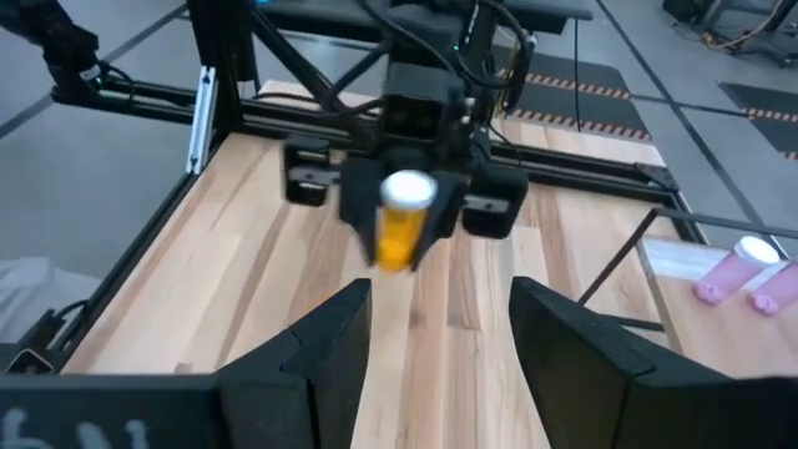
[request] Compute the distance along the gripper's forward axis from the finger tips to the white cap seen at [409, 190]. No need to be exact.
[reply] Still 12 cm.
